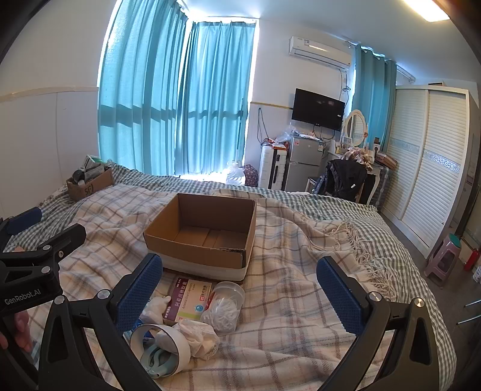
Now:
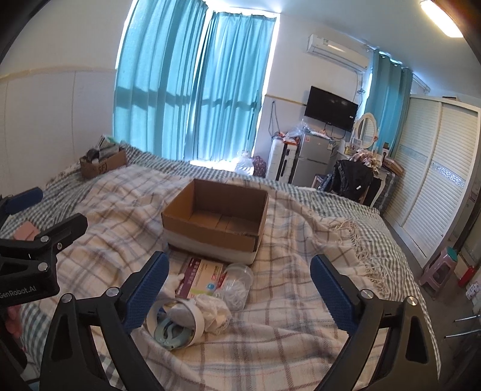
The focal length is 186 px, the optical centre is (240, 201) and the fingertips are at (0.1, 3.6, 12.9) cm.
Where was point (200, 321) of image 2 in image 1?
[185, 349]
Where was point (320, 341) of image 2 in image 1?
[320, 364]
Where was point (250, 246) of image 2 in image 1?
[238, 262]
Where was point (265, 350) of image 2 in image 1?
[258, 377]
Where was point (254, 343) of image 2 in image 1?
[245, 370]
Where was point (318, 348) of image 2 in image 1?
[317, 372]
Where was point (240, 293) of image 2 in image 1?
[230, 313]
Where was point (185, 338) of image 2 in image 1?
[172, 366]
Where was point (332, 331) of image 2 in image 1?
[334, 350]
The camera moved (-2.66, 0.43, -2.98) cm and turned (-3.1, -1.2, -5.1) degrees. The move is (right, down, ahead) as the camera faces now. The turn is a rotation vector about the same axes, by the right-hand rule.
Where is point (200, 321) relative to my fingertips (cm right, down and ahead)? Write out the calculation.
Match in image 1: (185, 349)
Lens distortion: too large to triangulate
Depth ≈ 20.8 cm
Right of the camera ≈ -5.3 cm
Down from the camera ≈ 16.1 cm
Offset = (right, down, depth) - fingertips = (-5.3, 16.1, 20.8) - (0.1, 3.6, 12.9) = (-5.4, 12.5, 7.9) cm
Between the fingers? no
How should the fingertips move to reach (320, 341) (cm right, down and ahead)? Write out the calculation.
Match in image 1: (320, 364)
Lens distortion: too large to triangulate
Depth ≈ 17.4 cm
Right of the camera ≈ 10.5 cm
Down from the camera ≈ 18.2 cm
Offset = (right, down, depth) - fingertips = (10.5, 18.2, 17.4) - (0.1, 3.6, 12.9) = (10.4, 14.6, 4.5) cm
Between the fingers? no
